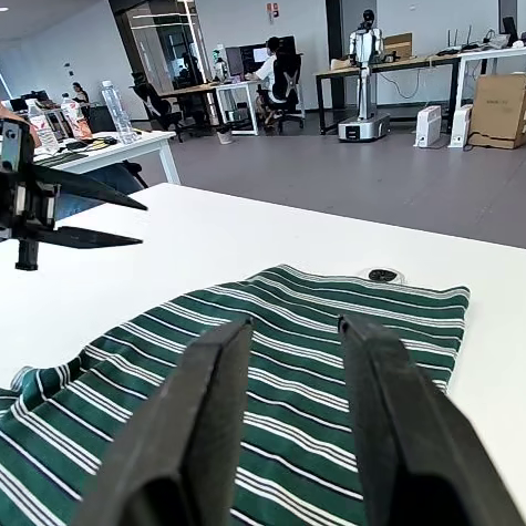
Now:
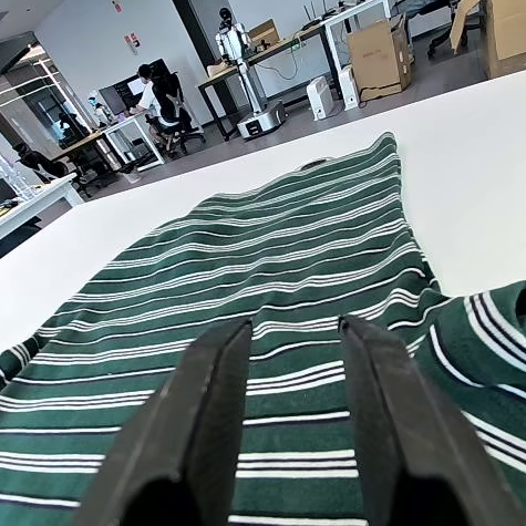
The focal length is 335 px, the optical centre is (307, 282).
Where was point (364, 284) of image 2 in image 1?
hidden
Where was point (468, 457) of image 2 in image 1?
on the gripper
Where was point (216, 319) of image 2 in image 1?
hidden
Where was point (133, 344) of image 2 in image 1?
hidden
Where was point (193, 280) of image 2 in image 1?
hidden
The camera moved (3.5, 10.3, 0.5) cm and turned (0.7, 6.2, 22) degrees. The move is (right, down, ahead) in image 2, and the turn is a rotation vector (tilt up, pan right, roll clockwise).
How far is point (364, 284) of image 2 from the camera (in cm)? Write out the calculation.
Match in image 1: hidden, so can't triangulate
Depth by eye ≈ 21.7 cm
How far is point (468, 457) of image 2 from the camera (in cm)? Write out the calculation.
Match in image 1: it moves with the camera, so can't triangulate
Depth by eye ≈ 5.5 cm
